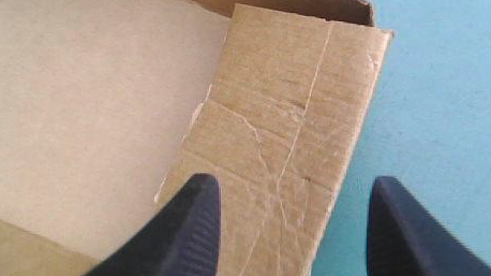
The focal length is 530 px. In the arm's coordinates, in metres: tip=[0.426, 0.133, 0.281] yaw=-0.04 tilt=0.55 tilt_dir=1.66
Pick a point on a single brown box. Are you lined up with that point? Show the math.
Single brown box: pixel (85, 99)
Spot straight below the gripper: (306, 195)
Offset right in the image ≈ -0.145 m
Offset up in the image ≈ 0.051 m
Image right, in the arm's axes = (cos(yaw), sin(yaw)) = (cos(-0.04), sin(-0.04)) = (0.999, -0.040)
Image up, in the arm's axes = (-sin(yaw), cos(yaw)) = (0.040, 0.999)
Move = offset right × image right + offset up × image up = -0.145 × (0.999, -0.040) + 0.051 × (0.040, 0.999) = (-0.143, 0.057) m
New position = tip + move = (0.426, 0.133) + (-0.143, 0.057) = (0.283, 0.190) m
Distance to move = √((-0.143)² + 0.057²) = 0.154 m
Lined up (within 0.02 m)? 0.154 ≥ 0.02, so no
